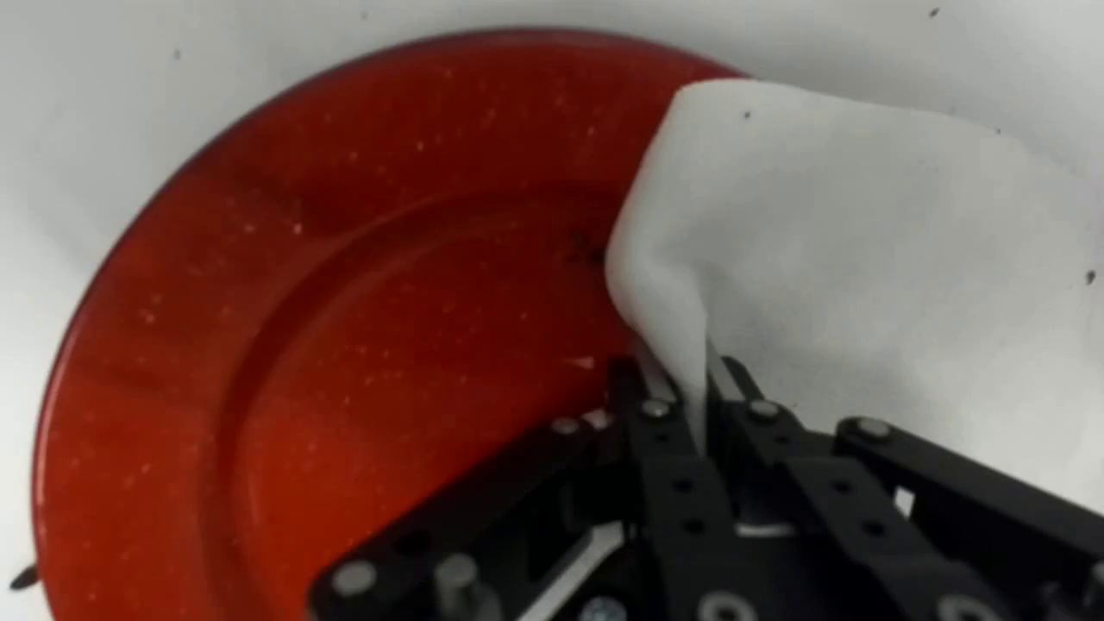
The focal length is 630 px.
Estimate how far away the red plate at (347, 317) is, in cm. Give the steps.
Actual size ≈ 20.4 cm
Edge pixels: (37, 538), (701, 59)
Apparent size = √((701 − 37)² + (538 − 59)²) = 819 px
Depth = focal length × actual size / apparent size = 630 × 20.4 / 819 = 15.7 cm
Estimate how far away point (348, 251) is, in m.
0.162
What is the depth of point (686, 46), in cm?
17.8
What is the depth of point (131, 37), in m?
0.159
